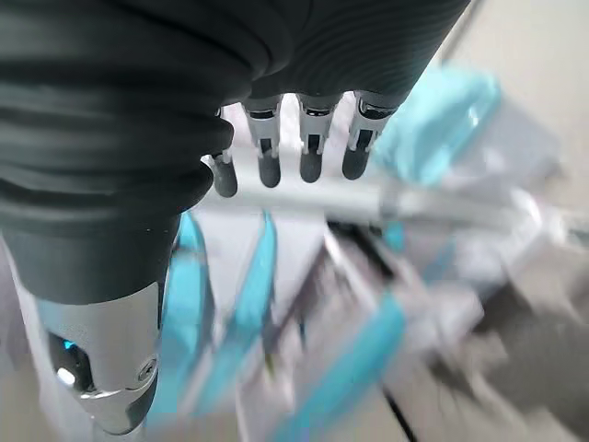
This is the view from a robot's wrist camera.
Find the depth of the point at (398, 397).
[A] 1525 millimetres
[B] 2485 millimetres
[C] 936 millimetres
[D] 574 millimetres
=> [C]
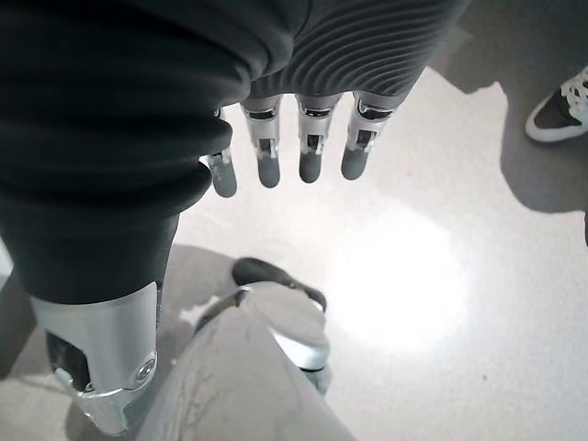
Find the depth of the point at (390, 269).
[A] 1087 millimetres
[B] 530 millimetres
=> [B]
